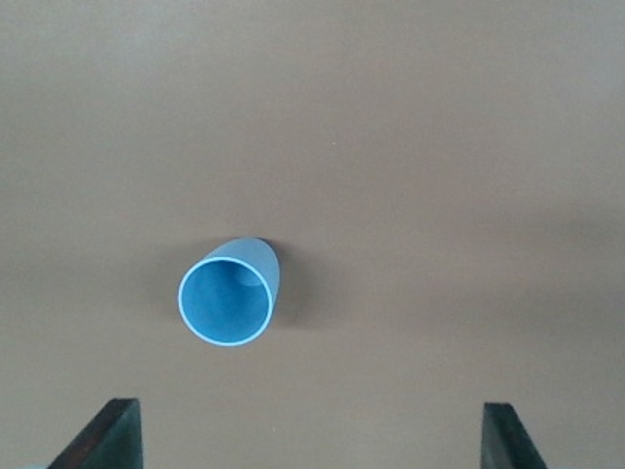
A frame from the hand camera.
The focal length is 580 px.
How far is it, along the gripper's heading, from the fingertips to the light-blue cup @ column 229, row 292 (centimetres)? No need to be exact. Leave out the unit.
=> 39
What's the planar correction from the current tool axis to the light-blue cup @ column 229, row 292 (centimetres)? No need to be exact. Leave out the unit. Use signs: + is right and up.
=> [-11, -7]
